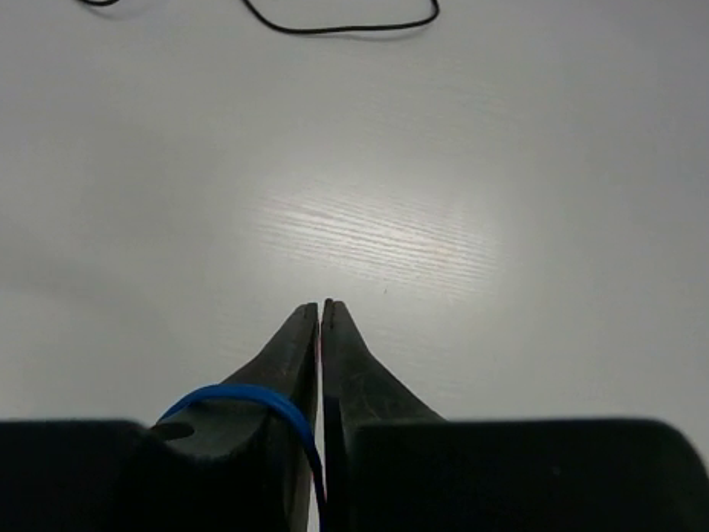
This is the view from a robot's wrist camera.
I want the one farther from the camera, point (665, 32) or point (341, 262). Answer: Point (665, 32)
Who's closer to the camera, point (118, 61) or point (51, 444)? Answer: Point (51, 444)
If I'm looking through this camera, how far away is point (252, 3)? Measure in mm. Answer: 403 mm
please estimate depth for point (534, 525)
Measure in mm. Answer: 31 mm
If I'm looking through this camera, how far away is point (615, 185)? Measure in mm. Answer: 432 mm
